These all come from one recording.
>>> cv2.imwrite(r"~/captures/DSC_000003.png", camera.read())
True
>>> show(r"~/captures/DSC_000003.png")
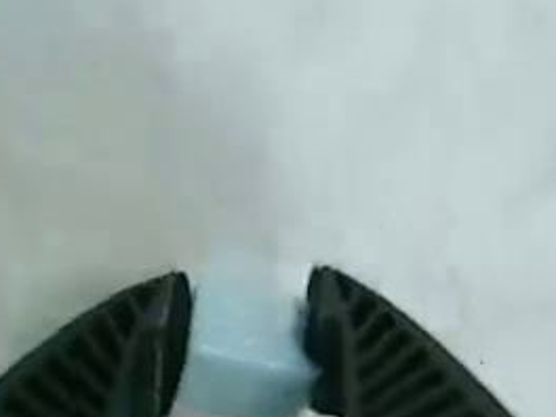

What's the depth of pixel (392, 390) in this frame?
11.1 centimetres
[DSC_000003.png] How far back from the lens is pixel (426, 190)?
14.7 centimetres
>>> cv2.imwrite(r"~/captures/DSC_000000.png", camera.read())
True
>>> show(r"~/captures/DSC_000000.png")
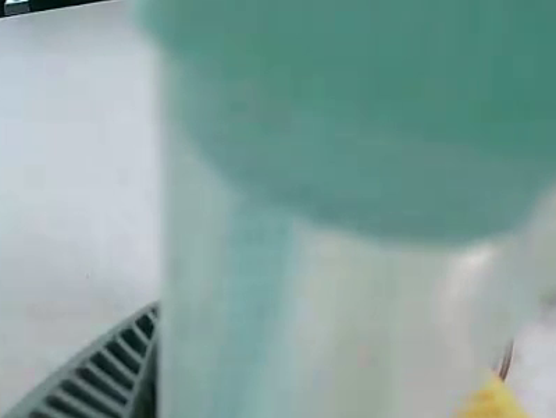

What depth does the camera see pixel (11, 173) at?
32.9 centimetres
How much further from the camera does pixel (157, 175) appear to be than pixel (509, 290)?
8.4 centimetres
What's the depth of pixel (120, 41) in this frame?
41.1 centimetres
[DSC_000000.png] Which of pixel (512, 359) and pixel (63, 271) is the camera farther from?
Pixel (63, 271)
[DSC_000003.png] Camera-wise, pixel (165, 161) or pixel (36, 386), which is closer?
Pixel (36, 386)
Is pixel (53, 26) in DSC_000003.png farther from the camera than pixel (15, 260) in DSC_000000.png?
No
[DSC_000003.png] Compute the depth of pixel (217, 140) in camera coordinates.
14.7 centimetres
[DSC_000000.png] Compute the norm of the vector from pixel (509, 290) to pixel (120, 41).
29.2 centimetres
